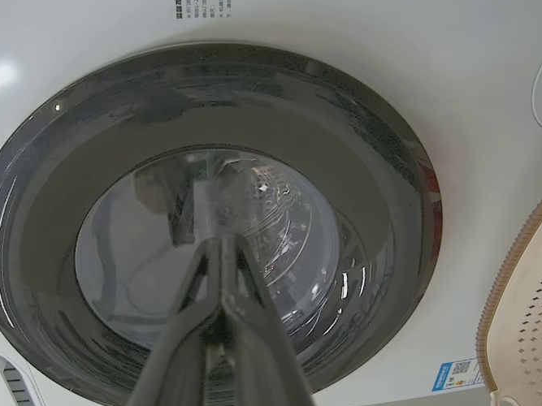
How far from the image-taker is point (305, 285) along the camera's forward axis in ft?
1.57

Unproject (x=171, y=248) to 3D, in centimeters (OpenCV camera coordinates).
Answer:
(-11.1, 5.0, 43.1)

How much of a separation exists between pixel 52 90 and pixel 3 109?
49 mm

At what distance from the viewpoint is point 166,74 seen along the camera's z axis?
0.30 meters

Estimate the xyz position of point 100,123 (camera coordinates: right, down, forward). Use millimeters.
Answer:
(-142, -67, 317)

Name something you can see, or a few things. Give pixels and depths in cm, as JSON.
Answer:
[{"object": "basket", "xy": [527, 343], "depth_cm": 50.5}]

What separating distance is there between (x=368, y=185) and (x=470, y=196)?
15.4 centimetres

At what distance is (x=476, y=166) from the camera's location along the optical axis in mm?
468

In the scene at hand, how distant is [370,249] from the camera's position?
442 millimetres

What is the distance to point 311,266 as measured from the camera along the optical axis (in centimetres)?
46.7

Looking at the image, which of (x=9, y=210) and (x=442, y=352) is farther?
(x=442, y=352)

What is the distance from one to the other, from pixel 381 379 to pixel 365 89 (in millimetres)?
418

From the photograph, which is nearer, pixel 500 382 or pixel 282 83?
pixel 282 83

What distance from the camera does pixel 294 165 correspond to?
1.265ft

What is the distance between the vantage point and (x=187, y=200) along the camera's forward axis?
40.0 centimetres

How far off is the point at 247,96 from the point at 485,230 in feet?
1.15

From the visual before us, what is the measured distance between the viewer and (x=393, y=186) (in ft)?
1.34
